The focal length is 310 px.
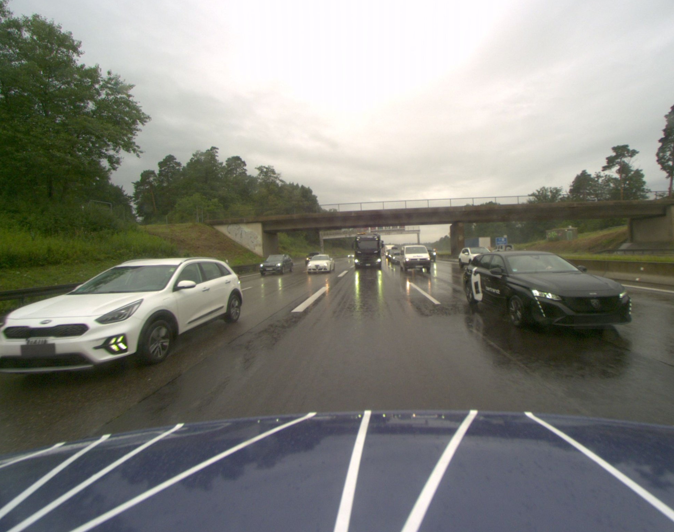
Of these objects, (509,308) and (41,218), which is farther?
(41,218)

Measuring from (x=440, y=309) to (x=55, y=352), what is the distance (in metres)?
7.36

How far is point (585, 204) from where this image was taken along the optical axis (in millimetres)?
33152

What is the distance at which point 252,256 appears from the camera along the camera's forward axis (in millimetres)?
35331

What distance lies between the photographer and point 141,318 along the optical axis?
4.72m

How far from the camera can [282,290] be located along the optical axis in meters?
14.5

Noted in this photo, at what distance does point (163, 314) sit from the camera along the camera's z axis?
5090mm

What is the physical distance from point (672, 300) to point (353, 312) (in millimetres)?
10855

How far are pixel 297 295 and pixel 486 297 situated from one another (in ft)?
25.0

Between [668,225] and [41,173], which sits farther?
[668,225]

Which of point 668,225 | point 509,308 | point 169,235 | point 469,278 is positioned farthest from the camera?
point 668,225

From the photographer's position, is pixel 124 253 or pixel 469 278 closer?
pixel 469 278

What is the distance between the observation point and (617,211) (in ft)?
112

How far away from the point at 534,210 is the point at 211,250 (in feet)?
119

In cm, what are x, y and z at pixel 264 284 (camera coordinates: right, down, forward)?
(-402, 101, 1848)

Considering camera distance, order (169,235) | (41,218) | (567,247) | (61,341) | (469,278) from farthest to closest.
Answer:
1. (567,247)
2. (169,235)
3. (41,218)
4. (469,278)
5. (61,341)

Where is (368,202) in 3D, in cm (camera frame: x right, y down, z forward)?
(400, -753, 3651)

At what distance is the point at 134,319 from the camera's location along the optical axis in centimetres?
466

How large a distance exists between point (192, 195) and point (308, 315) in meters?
55.2

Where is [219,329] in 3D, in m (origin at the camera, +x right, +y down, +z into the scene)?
(-2.51, 1.37, 7.22)

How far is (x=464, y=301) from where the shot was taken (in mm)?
8674

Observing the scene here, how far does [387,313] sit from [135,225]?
22.3 m

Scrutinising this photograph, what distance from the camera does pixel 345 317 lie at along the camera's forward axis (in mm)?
7934
